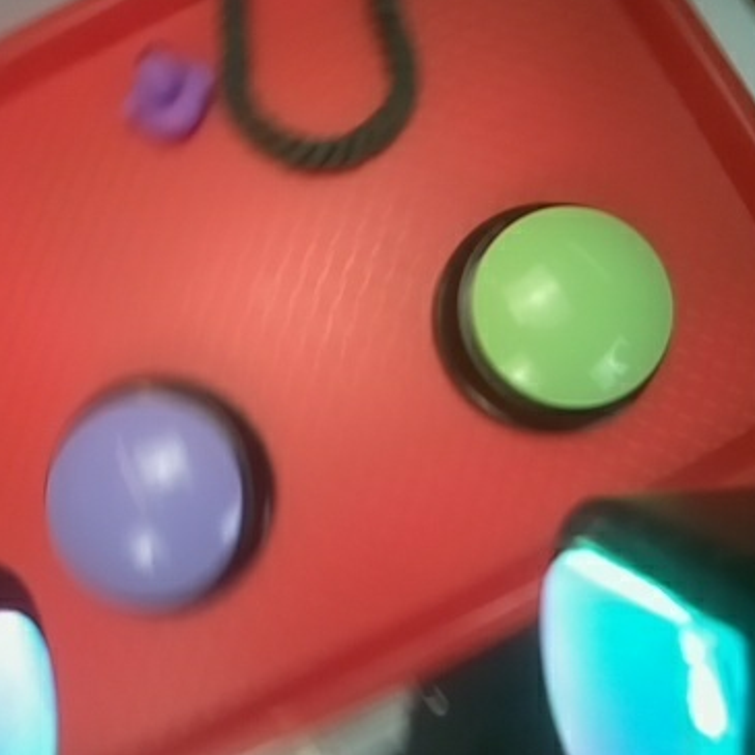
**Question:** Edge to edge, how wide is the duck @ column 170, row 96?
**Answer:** My estimate is 1.2in.

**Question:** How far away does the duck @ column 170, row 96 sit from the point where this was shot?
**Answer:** Looks like 11.1in.

